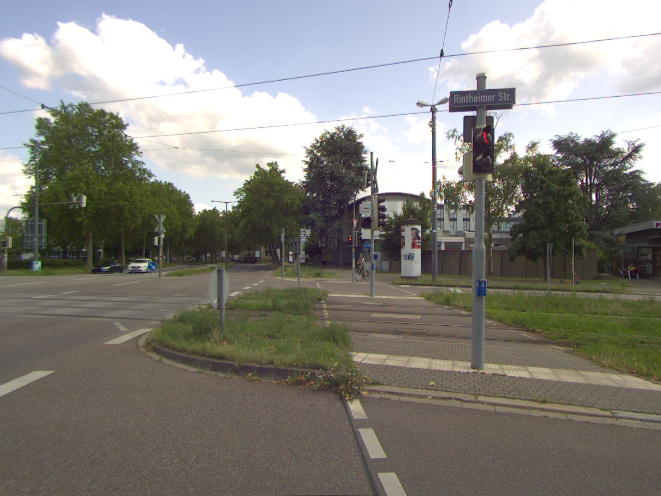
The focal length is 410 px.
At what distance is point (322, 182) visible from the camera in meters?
55.5

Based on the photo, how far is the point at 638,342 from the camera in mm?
6979

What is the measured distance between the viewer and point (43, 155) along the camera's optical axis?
43.6 metres

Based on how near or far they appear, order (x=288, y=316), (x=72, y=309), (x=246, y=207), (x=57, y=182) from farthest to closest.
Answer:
(x=246, y=207) > (x=57, y=182) > (x=72, y=309) > (x=288, y=316)

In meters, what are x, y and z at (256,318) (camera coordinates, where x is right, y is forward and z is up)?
(-1.56, 8.55, -1.42)

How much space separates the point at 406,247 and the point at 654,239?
59.7 ft

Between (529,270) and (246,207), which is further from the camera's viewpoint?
(246,207)

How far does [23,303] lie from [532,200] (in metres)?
27.4

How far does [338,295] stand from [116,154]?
41685mm

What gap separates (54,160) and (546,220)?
48650mm

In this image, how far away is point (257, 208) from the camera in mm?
49870

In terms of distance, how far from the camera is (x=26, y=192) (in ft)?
145

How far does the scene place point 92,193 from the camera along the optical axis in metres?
42.3

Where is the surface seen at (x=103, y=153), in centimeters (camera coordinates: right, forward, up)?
(-2538, 4572, 1008)

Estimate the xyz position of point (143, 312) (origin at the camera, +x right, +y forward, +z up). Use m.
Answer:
(-4.59, 10.00, -1.53)

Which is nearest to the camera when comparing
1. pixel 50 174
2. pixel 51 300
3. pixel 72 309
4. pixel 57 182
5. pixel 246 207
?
pixel 72 309

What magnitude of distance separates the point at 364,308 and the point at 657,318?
6619mm

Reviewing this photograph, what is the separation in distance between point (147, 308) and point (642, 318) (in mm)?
11718

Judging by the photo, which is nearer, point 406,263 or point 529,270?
point 406,263

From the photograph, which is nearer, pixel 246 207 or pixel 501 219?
pixel 501 219

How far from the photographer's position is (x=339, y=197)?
5238 centimetres

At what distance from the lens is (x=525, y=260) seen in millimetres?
33648

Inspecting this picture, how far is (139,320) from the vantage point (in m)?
8.76
